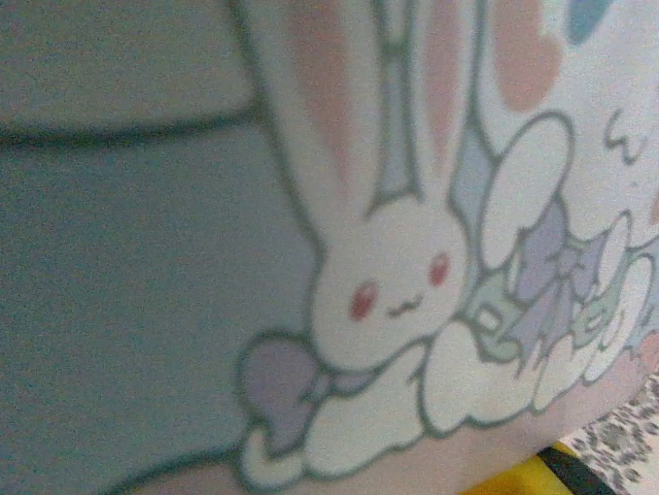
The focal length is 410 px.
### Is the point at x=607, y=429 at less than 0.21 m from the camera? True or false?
False.

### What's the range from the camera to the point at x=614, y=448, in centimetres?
It's about 48.1 cm away.

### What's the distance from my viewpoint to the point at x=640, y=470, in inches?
The point at x=640, y=470 sits about 18.3 in away.

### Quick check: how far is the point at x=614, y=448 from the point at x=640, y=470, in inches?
Approximately 1.2 in.

